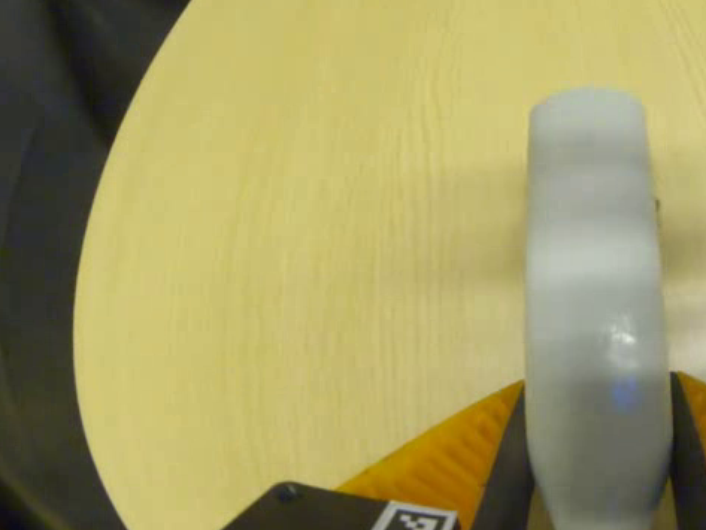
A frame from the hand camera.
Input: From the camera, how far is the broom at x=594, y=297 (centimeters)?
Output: 10.3 cm
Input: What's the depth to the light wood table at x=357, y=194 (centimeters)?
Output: 21.4 cm
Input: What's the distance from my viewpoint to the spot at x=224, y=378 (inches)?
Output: 8.9 in
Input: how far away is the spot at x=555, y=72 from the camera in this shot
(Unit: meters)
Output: 0.182 m
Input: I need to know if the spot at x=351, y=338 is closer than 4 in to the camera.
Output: No
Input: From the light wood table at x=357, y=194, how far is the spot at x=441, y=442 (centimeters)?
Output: 13.2 cm
